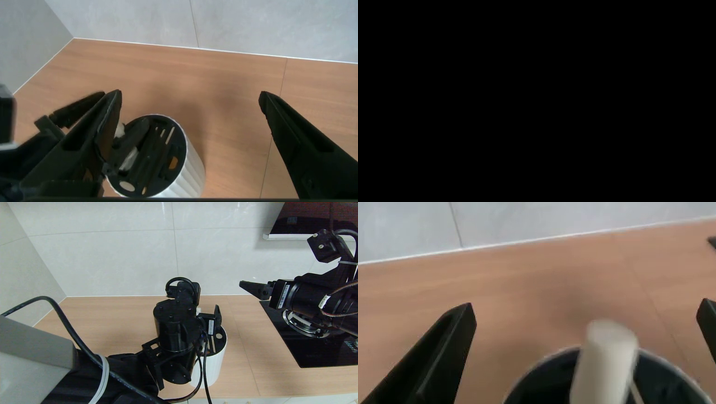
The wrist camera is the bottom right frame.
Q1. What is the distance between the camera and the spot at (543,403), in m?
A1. I'd estimate 0.187 m.

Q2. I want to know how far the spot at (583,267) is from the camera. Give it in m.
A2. That's 0.581 m.

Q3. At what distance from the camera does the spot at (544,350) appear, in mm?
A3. I'd estimate 461 mm.

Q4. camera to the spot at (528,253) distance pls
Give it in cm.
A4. It's 61.9 cm away.

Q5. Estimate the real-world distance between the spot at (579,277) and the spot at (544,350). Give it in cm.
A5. Straight line: 17.5 cm.

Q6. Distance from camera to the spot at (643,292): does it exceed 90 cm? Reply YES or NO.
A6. NO

